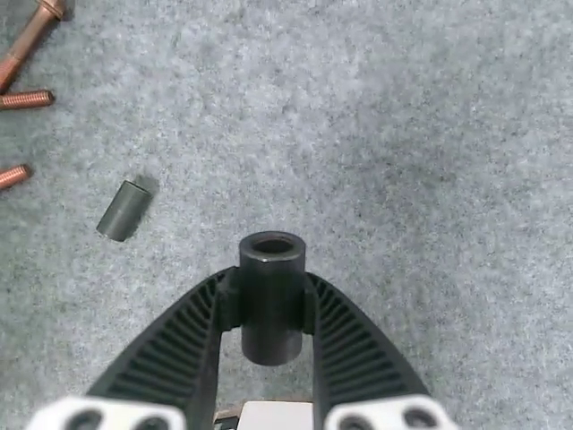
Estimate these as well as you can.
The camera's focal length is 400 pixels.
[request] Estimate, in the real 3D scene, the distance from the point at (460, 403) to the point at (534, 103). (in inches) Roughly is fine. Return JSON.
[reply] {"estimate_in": 8}
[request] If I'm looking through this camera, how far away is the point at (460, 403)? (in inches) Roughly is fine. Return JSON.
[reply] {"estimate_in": 10}
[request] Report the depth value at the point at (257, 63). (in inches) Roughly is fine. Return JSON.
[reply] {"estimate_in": 10}
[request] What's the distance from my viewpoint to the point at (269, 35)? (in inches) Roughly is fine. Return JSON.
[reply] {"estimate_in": 10}
